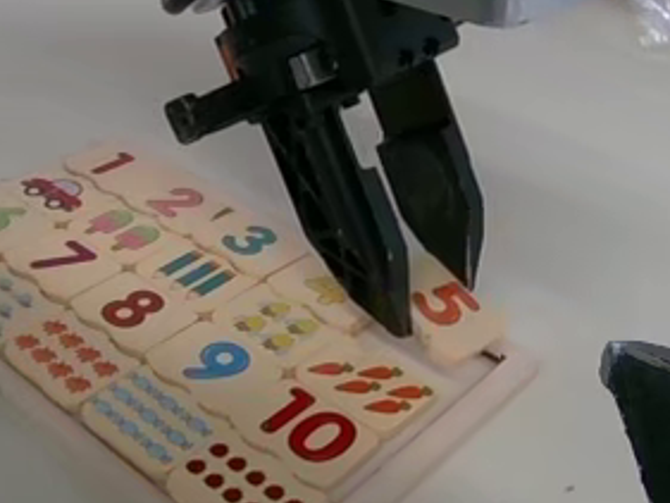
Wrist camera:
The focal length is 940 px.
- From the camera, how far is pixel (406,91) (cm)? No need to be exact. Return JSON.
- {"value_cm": 31}
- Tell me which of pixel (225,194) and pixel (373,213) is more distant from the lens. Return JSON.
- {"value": "pixel (225,194)"}
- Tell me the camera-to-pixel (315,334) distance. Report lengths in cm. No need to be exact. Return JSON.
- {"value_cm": 30}
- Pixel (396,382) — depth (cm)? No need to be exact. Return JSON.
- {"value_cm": 28}
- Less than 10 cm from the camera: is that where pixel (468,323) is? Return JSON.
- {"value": false}
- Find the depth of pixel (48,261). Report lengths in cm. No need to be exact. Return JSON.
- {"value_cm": 31}
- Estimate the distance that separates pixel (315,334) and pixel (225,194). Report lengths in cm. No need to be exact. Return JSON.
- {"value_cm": 9}
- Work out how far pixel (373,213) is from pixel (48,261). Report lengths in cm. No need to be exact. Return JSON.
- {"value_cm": 11}
